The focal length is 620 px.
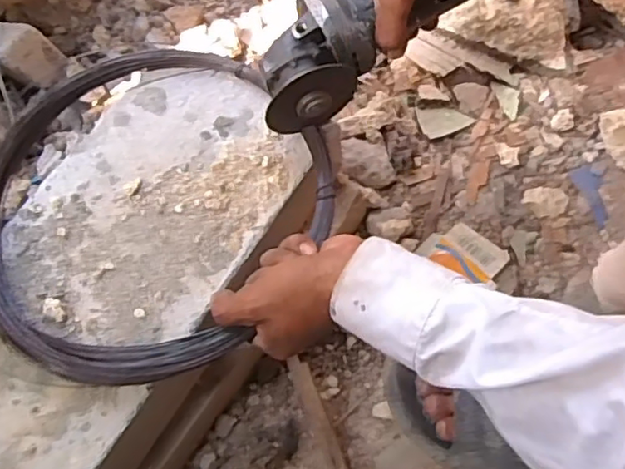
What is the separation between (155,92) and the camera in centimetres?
56.5

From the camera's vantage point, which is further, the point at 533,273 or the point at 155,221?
the point at 533,273

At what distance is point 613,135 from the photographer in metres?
0.64

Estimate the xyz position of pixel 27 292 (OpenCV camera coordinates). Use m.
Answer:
(-0.226, 0.045, 0.489)

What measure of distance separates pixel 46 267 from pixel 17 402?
0.10 metres

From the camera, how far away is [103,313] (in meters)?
0.48

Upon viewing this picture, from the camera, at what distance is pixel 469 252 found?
23.70 inches

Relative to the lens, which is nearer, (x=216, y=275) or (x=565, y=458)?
(x=565, y=458)

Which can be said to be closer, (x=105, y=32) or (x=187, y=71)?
(x=187, y=71)

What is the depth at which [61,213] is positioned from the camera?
52.0 centimetres

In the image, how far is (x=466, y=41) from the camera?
2.292 ft

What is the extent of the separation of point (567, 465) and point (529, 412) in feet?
0.10

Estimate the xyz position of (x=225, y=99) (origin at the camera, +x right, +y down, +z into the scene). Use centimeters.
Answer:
(-7.9, -12.3, 55.5)

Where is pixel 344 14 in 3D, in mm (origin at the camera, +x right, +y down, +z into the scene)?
(25, -172, 473)

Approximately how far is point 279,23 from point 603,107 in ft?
1.29

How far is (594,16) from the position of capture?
700 mm

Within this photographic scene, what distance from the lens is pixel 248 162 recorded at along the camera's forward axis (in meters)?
0.52

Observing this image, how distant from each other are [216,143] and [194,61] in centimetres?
9.3

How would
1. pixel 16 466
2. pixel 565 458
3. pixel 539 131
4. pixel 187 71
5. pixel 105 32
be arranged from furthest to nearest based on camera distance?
pixel 105 32
pixel 539 131
pixel 187 71
pixel 16 466
pixel 565 458

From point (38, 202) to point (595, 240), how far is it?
53.2cm

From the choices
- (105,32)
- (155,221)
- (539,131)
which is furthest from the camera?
(105,32)

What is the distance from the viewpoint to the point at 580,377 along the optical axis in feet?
1.03

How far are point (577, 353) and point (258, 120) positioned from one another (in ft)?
1.08
